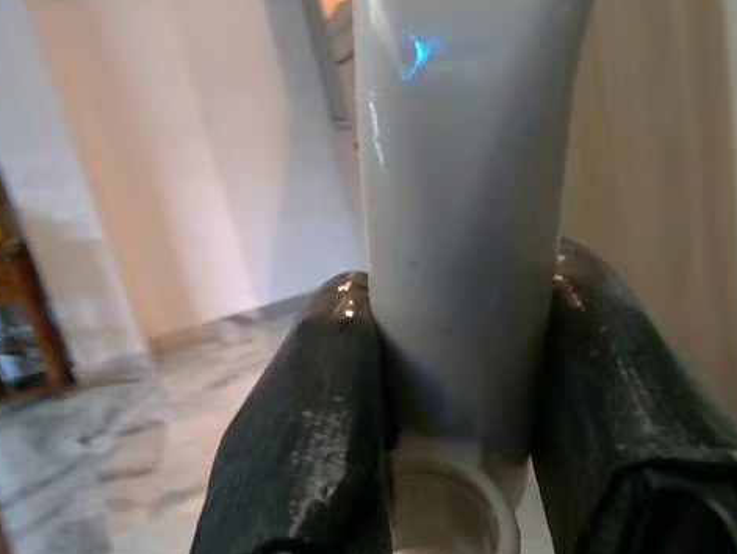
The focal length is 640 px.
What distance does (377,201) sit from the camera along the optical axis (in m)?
0.068

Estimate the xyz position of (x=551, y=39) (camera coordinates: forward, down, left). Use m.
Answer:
(0.061, -0.023, -0.018)

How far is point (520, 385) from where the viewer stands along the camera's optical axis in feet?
0.239

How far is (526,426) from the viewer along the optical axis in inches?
2.97

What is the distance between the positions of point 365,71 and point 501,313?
0.029 meters

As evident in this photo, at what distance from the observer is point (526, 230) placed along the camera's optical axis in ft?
0.217

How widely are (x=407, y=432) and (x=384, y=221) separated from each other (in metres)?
0.026

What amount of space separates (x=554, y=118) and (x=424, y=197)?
15mm

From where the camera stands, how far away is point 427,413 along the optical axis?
7.4 cm

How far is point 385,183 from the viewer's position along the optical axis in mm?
67

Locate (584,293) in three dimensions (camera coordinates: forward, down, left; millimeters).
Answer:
(70, 2, -24)

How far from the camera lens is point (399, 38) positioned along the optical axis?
6.2cm

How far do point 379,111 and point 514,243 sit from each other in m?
0.019

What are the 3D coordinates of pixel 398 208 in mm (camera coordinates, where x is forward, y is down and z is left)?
(67, -7, -3)

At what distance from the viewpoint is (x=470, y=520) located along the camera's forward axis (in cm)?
7.4

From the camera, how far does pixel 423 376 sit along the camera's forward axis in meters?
0.072
